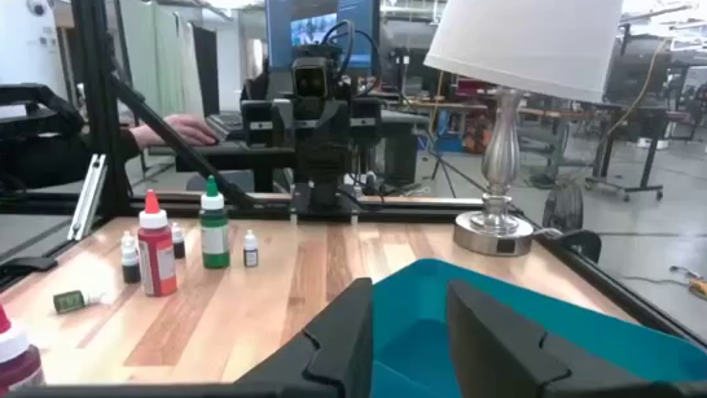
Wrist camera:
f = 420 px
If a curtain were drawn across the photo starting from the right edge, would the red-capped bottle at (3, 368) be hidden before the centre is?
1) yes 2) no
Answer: 2)
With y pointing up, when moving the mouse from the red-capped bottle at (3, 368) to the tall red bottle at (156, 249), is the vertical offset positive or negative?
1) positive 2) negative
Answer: 1)
